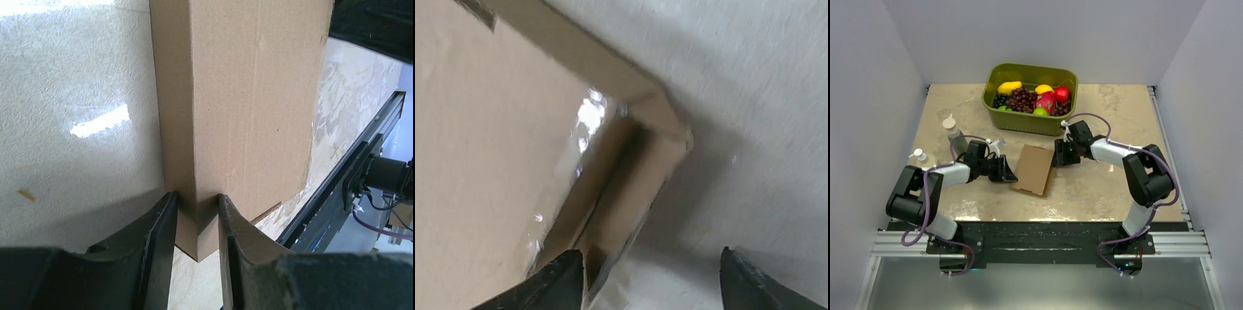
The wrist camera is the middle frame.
The lateral correction needed for the box @ column 434, row 149 is to the left.
The forward distance from the fingertips along the gripper's pointing direction to the box @ column 434, row 149 is 0.02 m.
